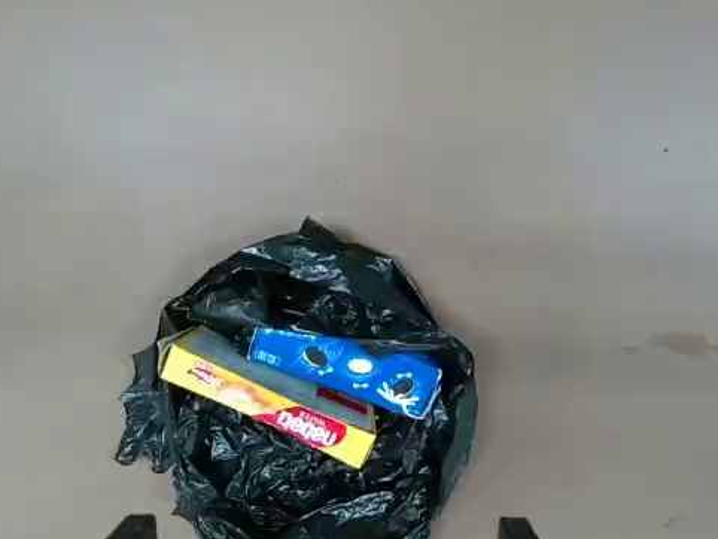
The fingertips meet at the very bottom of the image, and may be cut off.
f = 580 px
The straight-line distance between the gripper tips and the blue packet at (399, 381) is 0.383 m.
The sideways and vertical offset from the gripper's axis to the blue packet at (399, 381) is 0.037 m to the right and 0.037 m down.
